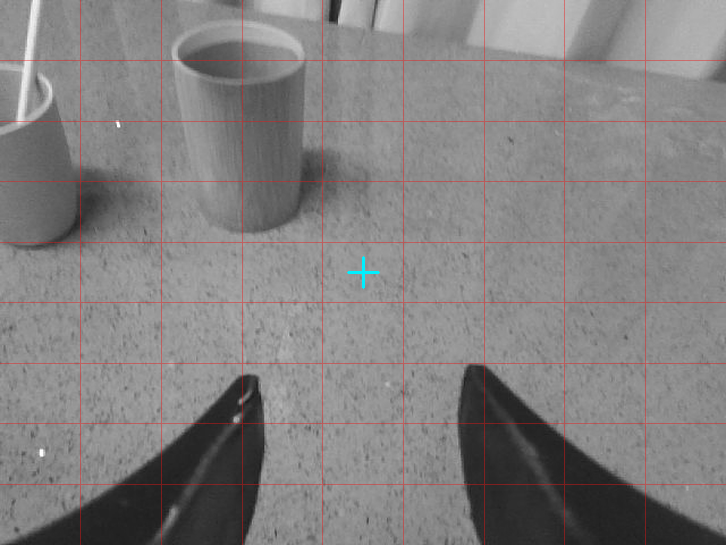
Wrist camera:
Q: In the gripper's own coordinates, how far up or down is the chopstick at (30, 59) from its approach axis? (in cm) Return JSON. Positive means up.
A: {"up_cm": 6.5}
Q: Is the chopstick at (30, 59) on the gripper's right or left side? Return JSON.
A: {"result": "left"}
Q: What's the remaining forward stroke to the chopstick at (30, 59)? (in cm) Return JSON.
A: {"result_cm": 24.3}
